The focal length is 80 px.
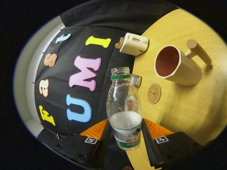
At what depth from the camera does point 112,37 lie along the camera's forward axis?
0.746m

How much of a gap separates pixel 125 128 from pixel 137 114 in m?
0.033

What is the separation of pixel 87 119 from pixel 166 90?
2.408ft

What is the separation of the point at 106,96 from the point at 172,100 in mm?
566

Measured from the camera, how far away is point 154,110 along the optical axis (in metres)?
0.241

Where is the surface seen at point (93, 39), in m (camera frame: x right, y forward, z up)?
(-0.263, 0.738, 0.608)

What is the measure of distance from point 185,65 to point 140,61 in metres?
0.456

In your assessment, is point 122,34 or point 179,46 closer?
point 179,46

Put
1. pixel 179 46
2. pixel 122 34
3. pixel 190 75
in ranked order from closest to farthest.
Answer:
pixel 190 75 → pixel 179 46 → pixel 122 34

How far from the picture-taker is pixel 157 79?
272 mm

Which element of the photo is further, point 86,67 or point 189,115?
point 86,67

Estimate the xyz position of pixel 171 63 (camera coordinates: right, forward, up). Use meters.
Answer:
(0.135, 0.139, 0.064)

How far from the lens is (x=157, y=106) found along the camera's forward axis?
23.2cm

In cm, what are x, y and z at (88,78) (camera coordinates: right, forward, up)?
(-23.6, 69.3, 6.7)

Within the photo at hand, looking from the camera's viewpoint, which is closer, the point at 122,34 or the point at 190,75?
the point at 190,75

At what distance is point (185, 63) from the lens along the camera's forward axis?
0.252ft

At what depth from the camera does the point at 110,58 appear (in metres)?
0.717

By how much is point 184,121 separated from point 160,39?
42.4 cm

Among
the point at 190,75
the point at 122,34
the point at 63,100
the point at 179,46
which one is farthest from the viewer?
the point at 122,34

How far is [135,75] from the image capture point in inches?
16.70

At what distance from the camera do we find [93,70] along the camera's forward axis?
70.0cm

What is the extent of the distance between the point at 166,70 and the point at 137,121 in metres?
0.140

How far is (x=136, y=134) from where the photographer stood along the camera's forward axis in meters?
0.106
